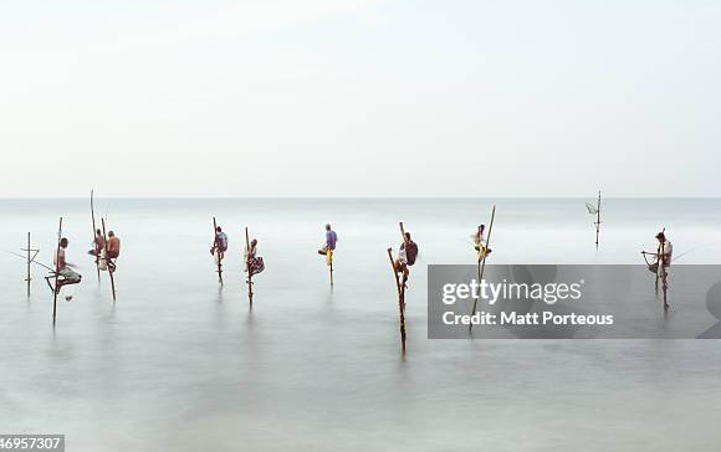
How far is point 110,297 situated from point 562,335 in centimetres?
1967

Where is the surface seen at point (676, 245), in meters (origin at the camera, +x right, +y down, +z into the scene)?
(28.24, 1.72, 70.80)

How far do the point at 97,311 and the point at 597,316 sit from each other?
18372 mm

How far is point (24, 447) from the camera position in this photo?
1450 cm

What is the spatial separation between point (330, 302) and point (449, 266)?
61.2 ft

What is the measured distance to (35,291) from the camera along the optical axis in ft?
117

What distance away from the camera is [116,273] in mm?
44992

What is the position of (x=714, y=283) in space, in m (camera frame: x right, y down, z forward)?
(16.52, 2.70, 37.07)

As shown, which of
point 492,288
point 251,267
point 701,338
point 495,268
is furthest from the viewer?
point 495,268

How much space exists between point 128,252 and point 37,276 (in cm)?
1949

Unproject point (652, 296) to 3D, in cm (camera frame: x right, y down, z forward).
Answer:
(1201, 289, 3269)

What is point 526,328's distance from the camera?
25.6 metres

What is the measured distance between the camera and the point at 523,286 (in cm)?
3800

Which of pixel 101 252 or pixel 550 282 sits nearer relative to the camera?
pixel 101 252

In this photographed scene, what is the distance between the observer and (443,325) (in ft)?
84.8

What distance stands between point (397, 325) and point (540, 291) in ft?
40.1

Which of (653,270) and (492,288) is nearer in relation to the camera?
(653,270)

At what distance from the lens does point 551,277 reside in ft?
145

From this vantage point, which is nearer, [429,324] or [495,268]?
[429,324]

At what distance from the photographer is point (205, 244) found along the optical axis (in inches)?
2876

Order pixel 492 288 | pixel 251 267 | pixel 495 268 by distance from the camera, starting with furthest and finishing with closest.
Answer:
pixel 495 268, pixel 492 288, pixel 251 267

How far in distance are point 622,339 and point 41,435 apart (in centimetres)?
1631

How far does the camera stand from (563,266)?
165ft
